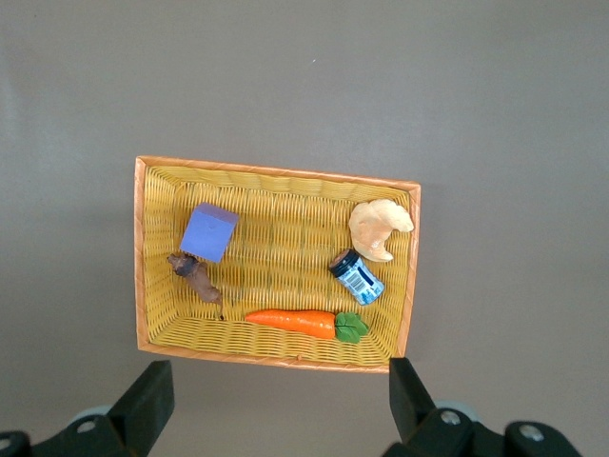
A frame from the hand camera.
How far into the scene is the surface at (309, 333), counting from the camera in cm?
57.0
what depth is the surface at (579, 152) at
Measure in cm.
56.1
For this image, determine the depth of the surface at (190, 391). Measure in cm.
61.2
Please determine how far apart the surface at (20, 388) and the surface at (137, 139) are. Measure in cm.
46.2
Checking: how far is the surface at (151, 133) from my camera right now in cm?
55.6
What's the range from the camera to the surface at (137, 139) in cm?
55.7
how far is it the surface at (309, 333) to the surface at (452, 40)
Measure in cm.
48.9
Find the depth of the surface at (452, 40). Measure in cm.
53.9
